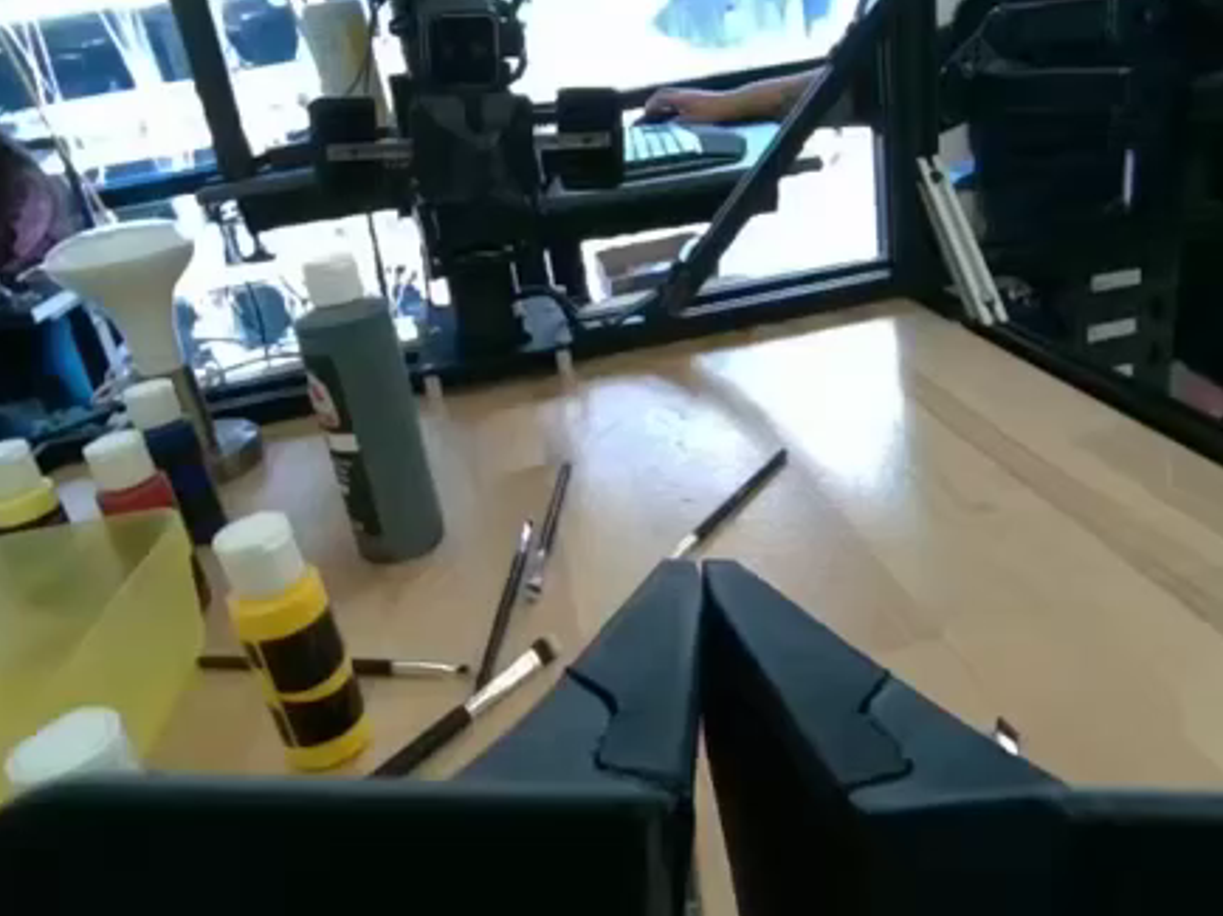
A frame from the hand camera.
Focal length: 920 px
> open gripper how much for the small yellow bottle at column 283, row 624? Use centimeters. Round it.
3
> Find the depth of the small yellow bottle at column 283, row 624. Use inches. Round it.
13
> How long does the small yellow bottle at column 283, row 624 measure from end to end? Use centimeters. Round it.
10
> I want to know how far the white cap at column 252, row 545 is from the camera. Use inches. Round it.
12
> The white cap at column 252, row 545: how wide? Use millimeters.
25
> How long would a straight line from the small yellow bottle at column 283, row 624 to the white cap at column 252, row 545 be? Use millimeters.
32
